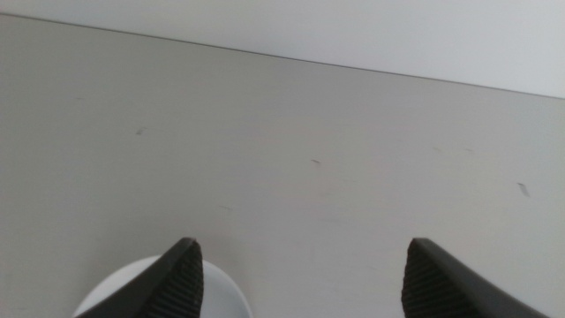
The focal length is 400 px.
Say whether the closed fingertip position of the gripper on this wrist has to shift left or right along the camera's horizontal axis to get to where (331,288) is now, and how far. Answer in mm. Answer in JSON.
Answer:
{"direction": "right", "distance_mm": 40}

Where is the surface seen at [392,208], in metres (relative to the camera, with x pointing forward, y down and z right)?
(0.410, 0.051, 0.112)

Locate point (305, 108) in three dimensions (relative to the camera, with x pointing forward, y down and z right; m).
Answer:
(0.480, -0.060, 0.027)

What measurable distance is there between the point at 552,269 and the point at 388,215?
0.494ft

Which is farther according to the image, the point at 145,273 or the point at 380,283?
the point at 380,283

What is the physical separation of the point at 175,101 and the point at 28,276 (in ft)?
0.826

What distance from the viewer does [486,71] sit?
444 millimetres

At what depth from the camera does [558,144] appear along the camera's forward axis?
416 mm

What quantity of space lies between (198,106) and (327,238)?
230 millimetres

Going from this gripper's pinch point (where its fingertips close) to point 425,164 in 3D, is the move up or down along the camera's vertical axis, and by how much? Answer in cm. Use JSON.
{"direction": "up", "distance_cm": 2.5}

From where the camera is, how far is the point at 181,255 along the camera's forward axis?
100 mm

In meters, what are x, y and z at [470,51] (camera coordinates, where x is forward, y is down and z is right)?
(0.424, -0.113, 0.199)

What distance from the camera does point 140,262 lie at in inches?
15.28

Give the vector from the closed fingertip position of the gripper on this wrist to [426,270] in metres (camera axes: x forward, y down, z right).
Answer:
(-0.018, -0.003, 0.030)

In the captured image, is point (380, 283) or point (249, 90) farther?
point (249, 90)

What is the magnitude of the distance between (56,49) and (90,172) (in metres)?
0.217

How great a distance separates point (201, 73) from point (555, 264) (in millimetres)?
439

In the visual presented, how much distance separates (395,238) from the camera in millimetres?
396

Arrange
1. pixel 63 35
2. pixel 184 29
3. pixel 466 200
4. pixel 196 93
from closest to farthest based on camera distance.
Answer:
1. pixel 466 200
2. pixel 196 93
3. pixel 184 29
4. pixel 63 35

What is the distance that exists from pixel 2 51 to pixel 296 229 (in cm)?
51.0

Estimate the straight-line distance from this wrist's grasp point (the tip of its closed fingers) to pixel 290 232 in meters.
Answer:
0.300

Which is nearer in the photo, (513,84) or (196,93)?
(513,84)

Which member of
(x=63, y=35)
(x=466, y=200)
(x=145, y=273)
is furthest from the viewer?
(x=63, y=35)

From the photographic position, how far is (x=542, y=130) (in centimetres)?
42.6

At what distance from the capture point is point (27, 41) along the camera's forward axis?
583 mm

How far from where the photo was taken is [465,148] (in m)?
0.429

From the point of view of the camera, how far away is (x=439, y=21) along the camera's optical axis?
0.402 m
